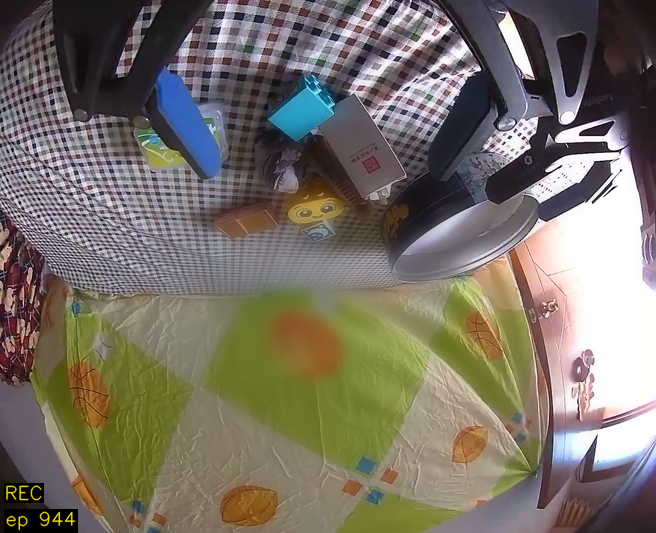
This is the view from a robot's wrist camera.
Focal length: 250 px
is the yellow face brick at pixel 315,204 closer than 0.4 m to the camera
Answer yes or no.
yes
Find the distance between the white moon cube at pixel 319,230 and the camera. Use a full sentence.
The range from the camera to the white moon cube at pixel 319,230 is 0.312 m.
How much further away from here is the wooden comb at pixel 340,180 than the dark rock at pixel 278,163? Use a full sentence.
The additional distance from the camera to the wooden comb at pixel 340,180, beyond the dark rock at pixel 278,163, is 0.039 m.
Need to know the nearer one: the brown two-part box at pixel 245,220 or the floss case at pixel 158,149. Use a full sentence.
In this photo, of the brown two-part box at pixel 245,220 and the floss case at pixel 158,149, the one closer to the camera is the floss case.
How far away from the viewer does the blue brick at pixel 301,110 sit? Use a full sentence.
Seen from the camera, the blue brick at pixel 301,110 lies at a depth of 0.161 m.
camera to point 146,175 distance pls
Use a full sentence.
The camera is separated from point 146,175 by 0.212 m.
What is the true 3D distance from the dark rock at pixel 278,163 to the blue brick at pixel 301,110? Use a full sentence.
In the real scene, the dark rock at pixel 278,163 and the blue brick at pixel 301,110 are separated by 0.055 m, point to point.
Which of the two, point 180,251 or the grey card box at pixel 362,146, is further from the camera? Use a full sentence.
Of point 180,251 and the grey card box at pixel 362,146, the one sitting further away is point 180,251.
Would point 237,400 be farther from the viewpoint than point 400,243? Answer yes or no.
yes
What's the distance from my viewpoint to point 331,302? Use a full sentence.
Point 331,302 lies at roughly 0.598 m from the camera.
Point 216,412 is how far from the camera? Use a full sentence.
In this image, the depth of point 216,412 is roughly 0.398 m.
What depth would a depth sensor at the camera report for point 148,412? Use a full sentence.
Relative to the camera, point 148,412 sits at a depth of 0.349 m.
